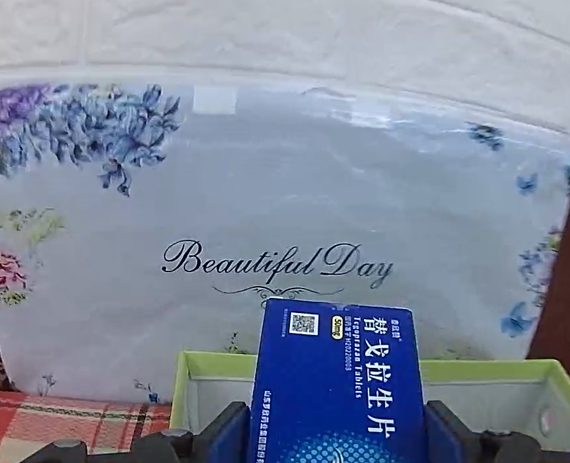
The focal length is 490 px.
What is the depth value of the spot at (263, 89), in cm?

32.9 cm or so.

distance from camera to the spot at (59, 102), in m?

0.307 m from the camera.

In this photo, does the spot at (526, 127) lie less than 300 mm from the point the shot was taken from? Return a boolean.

False

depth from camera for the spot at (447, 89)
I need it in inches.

Close to 13.7 in.

